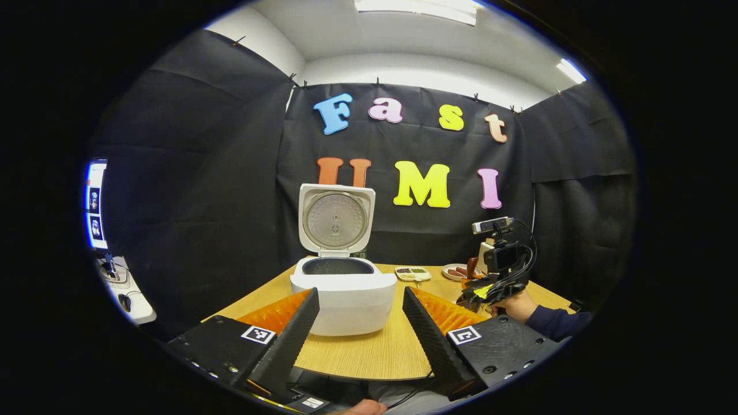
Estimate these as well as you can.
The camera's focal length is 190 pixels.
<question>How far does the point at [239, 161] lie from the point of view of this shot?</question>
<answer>71.7 centimetres</answer>
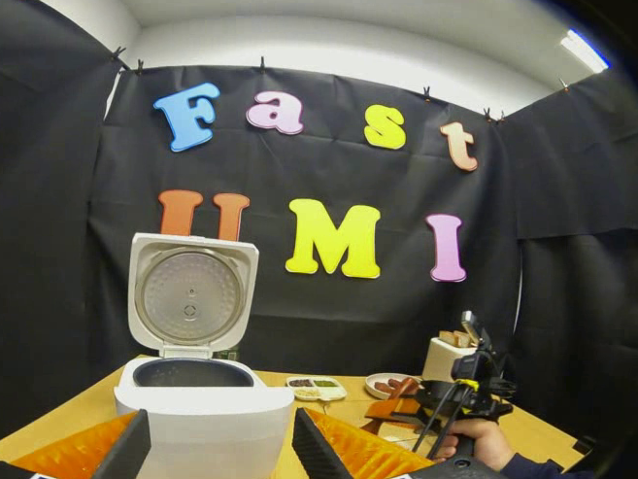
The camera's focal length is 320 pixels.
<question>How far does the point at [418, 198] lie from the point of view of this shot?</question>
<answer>114.9 centimetres</answer>
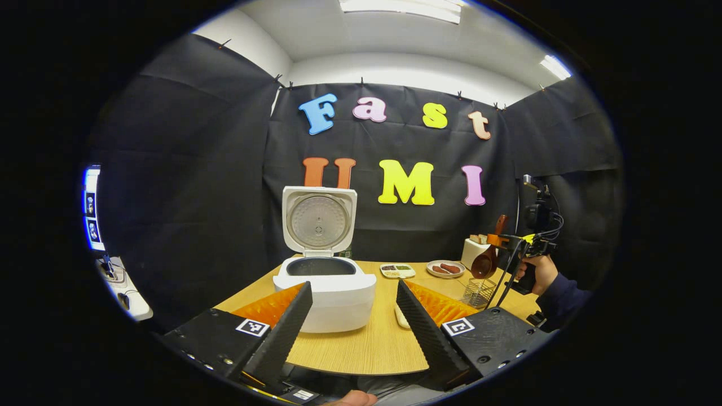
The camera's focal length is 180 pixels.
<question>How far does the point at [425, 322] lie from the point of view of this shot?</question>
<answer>8.0 centimetres</answer>
